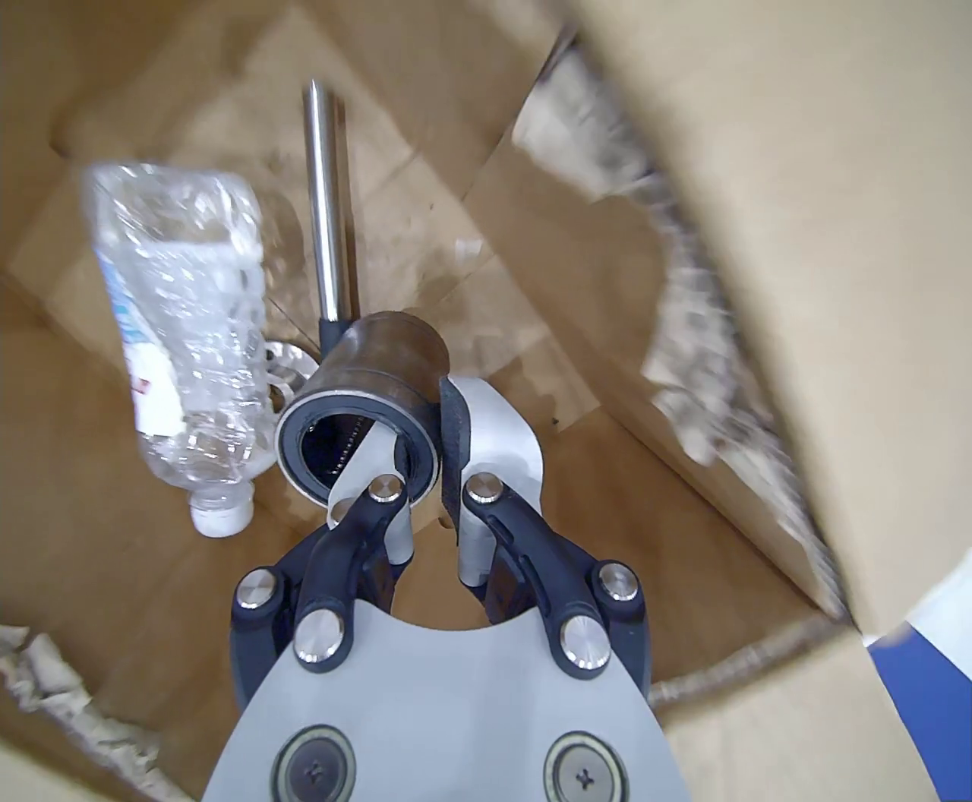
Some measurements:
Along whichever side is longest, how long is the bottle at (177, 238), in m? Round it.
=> 0.17m.
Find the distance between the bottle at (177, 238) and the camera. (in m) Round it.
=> 0.14m.
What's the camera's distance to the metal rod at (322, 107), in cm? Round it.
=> 15cm.
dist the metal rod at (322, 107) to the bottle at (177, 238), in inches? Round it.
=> 3in.
